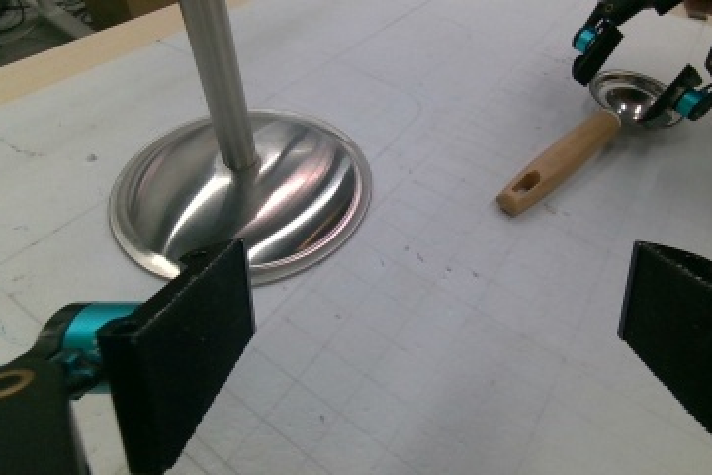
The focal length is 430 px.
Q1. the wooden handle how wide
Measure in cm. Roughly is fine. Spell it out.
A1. Two centimetres.

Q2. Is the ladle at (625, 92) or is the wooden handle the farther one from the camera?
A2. The ladle.

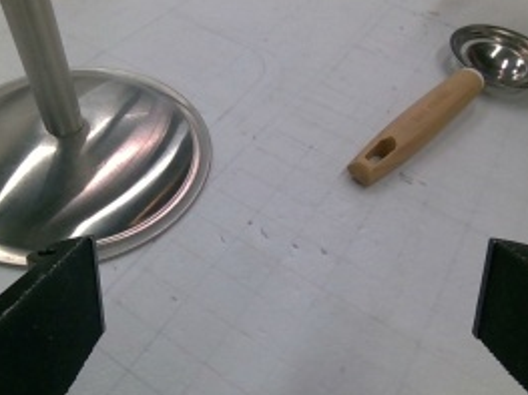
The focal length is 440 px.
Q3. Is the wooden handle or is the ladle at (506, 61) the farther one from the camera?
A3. The ladle.

